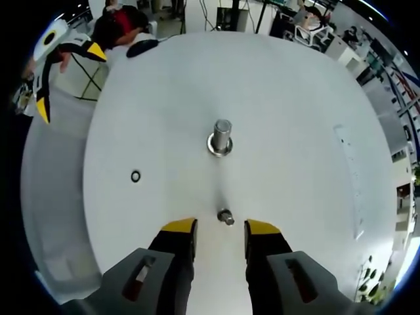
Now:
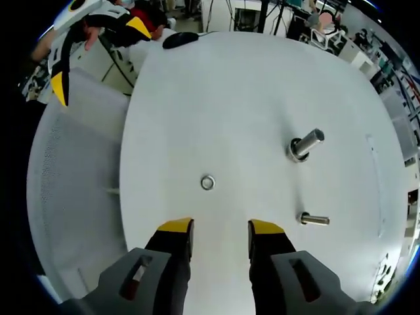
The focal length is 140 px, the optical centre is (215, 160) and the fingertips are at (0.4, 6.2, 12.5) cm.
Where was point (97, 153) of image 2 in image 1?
[70, 156]
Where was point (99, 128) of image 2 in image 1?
[73, 134]
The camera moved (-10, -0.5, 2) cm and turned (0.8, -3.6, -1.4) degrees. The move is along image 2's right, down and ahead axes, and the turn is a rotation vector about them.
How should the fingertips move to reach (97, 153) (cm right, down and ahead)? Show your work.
Same point in image 1: (70, 156)
Lens distortion: too large to triangulate
Depth by eye ≈ 17.8 cm
Right of the camera ≈ -20.5 cm
Down from the camera ≈ -1.3 cm
Offset = (right, down, depth) − fingertips = (-20.5, -1.3, 17.8) − (0.4, 6.2, 12.5) = (-20.9, -7.5, 5.3) cm
Would closing now pinch that exact spot? no
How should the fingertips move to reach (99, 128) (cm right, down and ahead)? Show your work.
Same point in image 1: (73, 134)
Lens distortion: too large to triangulate
Depth by eye ≈ 18.2 cm
Right of the camera ≈ -20.9 cm
Down from the camera ≈ -5.7 cm
Offset = (right, down, depth) − fingertips = (-20.9, -5.7, 18.2) − (0.4, 6.2, 12.5) = (-21.3, -11.9, 5.7) cm
Would closing now pinch that exact spot? no
